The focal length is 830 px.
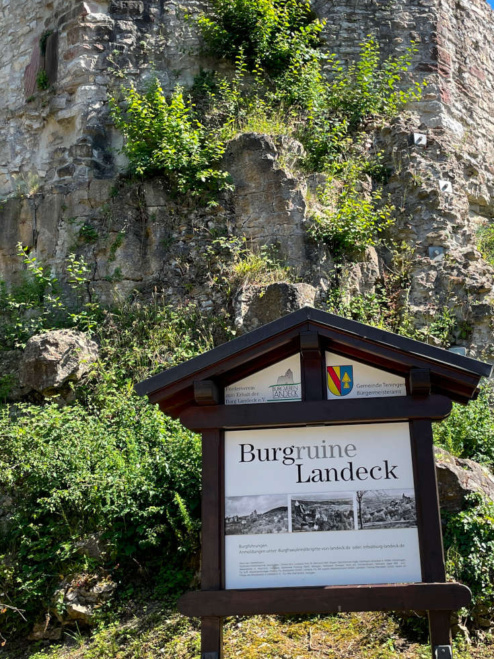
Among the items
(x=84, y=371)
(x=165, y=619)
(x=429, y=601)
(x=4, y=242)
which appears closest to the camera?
(x=429, y=601)

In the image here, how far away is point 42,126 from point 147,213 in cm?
249

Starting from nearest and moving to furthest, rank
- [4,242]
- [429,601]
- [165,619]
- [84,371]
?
1. [429,601]
2. [165,619]
3. [84,371]
4. [4,242]

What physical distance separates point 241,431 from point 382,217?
18.7ft

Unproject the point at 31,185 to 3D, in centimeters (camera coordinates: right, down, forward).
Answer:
(-288, -193, 1120)

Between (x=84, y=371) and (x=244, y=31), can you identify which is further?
(x=244, y=31)

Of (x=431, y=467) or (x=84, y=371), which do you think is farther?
(x=84, y=371)

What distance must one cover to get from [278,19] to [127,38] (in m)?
2.12

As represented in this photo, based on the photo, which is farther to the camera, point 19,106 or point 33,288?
point 19,106

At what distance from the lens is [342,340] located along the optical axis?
520 cm

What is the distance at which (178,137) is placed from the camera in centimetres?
1022

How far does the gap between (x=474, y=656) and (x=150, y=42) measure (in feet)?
29.0

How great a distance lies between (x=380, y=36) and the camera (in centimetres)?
1191

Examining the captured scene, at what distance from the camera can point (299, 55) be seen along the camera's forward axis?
1128 centimetres

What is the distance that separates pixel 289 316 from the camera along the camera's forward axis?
5.25m

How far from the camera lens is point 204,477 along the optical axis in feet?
17.0

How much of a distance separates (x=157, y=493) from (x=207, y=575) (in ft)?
7.51

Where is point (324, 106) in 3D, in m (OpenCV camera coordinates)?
(1.04, -3.00, 11.04)

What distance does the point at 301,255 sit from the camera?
9.47 metres

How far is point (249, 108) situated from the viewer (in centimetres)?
1091

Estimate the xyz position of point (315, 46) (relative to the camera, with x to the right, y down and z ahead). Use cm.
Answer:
(100, -410, 1183)

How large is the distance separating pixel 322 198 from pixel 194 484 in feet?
13.8

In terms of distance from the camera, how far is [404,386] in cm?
521
